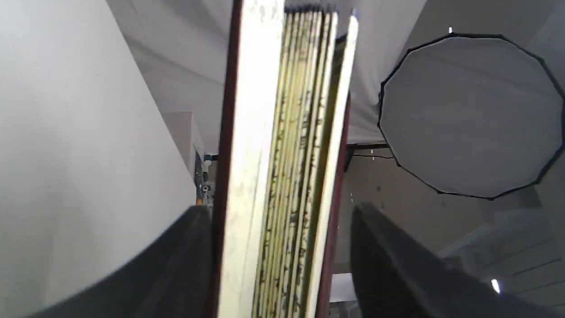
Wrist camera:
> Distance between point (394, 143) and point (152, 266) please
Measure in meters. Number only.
1.885
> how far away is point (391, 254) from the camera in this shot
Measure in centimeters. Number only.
8.9
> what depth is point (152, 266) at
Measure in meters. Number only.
0.082
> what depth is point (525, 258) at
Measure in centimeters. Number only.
360.6
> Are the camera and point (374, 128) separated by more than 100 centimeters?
yes
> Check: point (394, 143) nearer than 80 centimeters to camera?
no
